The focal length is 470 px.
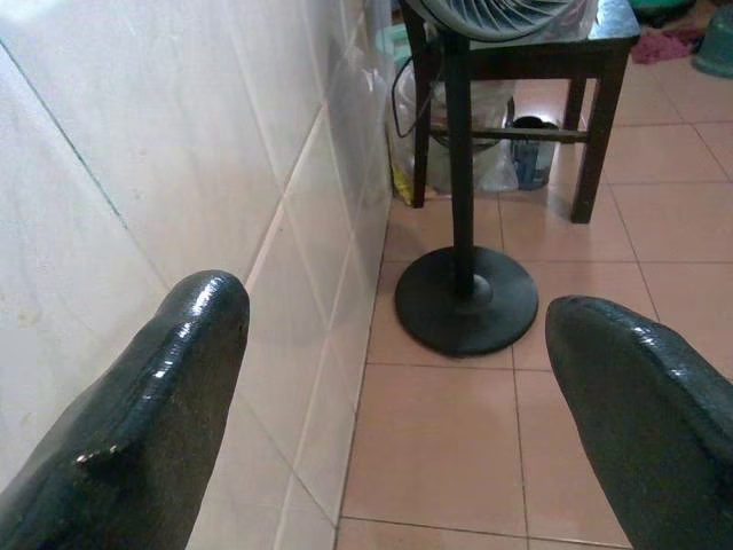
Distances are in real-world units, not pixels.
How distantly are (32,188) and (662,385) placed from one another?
0.234 meters

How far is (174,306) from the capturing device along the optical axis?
0.081 m

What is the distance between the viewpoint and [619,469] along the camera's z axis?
7.8cm

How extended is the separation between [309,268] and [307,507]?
293 mm

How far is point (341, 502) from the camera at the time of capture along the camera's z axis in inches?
29.31

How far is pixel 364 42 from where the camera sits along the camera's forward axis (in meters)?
0.819

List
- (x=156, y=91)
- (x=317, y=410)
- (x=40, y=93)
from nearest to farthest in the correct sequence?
(x=40, y=93) < (x=156, y=91) < (x=317, y=410)

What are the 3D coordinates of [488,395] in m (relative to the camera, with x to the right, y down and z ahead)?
(0.211, 0.214, 0.825)

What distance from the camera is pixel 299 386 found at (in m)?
0.526

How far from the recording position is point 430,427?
0.802 meters

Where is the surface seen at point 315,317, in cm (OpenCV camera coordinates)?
(-6.7, 5.3, 57.7)

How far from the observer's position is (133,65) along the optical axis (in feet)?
0.831

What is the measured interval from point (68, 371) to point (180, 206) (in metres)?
0.122

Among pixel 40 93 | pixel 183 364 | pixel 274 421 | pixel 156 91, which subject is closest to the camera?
pixel 183 364

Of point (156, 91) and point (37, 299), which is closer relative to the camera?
point (37, 299)

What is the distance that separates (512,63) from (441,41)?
0.291 m

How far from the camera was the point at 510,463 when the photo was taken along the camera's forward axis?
0.754m

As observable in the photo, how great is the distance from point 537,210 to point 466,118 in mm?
487

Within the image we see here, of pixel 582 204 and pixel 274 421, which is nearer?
pixel 274 421

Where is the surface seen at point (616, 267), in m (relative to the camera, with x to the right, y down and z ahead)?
(0.511, -0.016, 0.957)

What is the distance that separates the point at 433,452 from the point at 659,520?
75.9 cm

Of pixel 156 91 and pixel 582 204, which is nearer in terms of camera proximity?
pixel 156 91

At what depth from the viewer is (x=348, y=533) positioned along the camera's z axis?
714 millimetres
